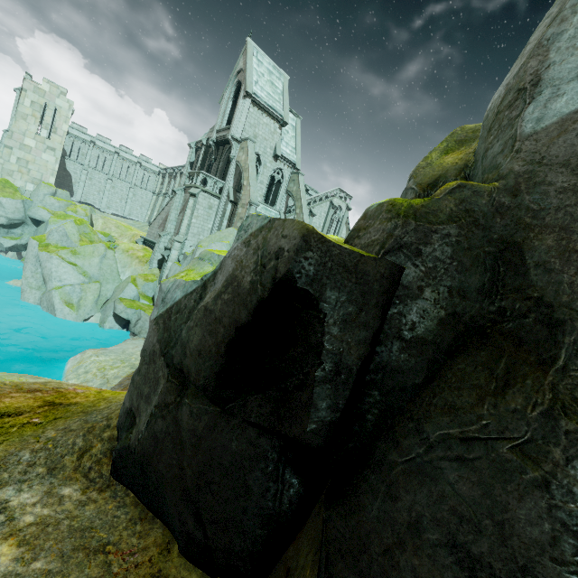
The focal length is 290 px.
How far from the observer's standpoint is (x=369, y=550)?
2.85 m

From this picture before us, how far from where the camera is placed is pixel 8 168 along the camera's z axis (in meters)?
33.9

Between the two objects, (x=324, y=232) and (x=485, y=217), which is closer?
(x=485, y=217)

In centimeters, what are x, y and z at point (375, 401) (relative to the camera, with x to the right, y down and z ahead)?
(93, 121, 312)

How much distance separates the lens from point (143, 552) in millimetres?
4090

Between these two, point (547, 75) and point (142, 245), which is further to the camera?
point (142, 245)

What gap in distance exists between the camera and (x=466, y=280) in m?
2.95

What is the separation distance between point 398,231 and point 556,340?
1599 millimetres

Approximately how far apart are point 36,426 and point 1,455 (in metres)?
0.81

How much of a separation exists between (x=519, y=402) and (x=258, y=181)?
101 feet

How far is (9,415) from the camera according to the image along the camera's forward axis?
5.70 m

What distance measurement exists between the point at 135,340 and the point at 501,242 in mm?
21622

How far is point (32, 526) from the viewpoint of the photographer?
13.0 ft

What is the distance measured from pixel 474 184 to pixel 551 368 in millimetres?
1873

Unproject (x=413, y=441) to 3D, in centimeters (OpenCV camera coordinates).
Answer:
(122, 150, 284)

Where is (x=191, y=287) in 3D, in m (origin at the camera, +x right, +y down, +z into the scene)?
(-1.57, -0.02, 4.68)

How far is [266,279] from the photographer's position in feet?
9.84

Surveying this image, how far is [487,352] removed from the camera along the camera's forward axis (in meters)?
2.78

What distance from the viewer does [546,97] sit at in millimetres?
2900

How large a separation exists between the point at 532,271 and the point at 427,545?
261 cm

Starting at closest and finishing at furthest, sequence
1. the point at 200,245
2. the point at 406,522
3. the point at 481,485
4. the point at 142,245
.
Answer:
the point at 481,485 < the point at 406,522 < the point at 200,245 < the point at 142,245

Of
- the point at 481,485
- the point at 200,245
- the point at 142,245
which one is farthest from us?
the point at 142,245

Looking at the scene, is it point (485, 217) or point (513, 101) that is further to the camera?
point (513, 101)
